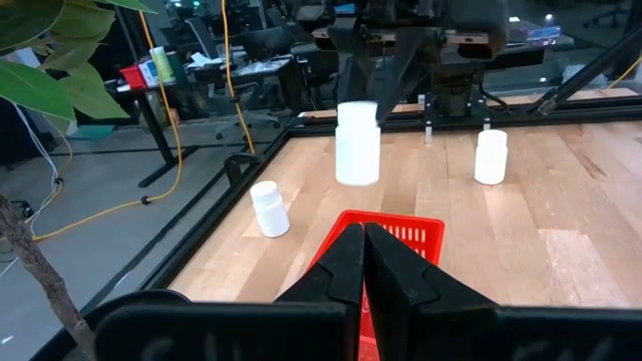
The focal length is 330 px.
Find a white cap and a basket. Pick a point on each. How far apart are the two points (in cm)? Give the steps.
White cap: pixel (264, 191), depth: about 43.6 cm
Basket: pixel (417, 231), depth: about 35.7 cm
Offset in the image plane: about 18.8 cm
Depth offset = 43.6 - 35.7 = 7.9 cm
Distance = sqrt(offset in the image plane^2 + depth offset^2) = sqrt(18.8^2 + 7.9^2) = 20.4 cm
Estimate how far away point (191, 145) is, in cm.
338.5
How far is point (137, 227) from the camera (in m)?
2.224
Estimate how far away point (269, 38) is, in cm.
231.9
